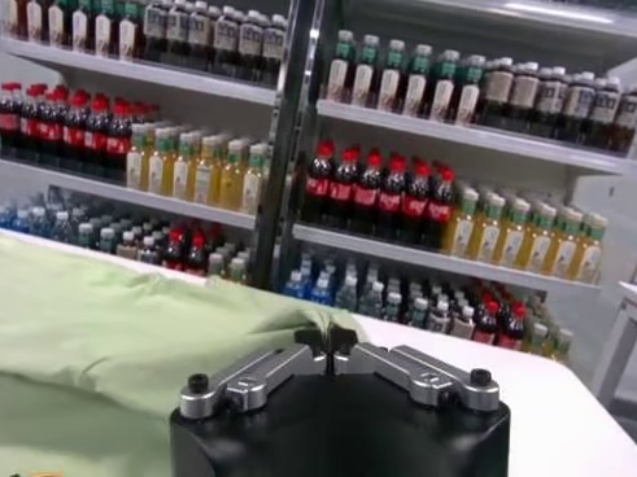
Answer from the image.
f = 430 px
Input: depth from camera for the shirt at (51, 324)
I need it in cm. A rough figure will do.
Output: About 38 centimetres from the camera.
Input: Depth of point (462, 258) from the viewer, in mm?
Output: Depth: 1234 millimetres.
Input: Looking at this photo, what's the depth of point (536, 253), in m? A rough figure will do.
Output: It's 1.21 metres away.
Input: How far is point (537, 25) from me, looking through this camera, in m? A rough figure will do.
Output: Depth: 1.17 metres.
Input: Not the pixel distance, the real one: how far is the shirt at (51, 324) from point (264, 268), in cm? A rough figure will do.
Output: Just about 82 centimetres.
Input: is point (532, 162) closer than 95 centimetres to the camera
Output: No
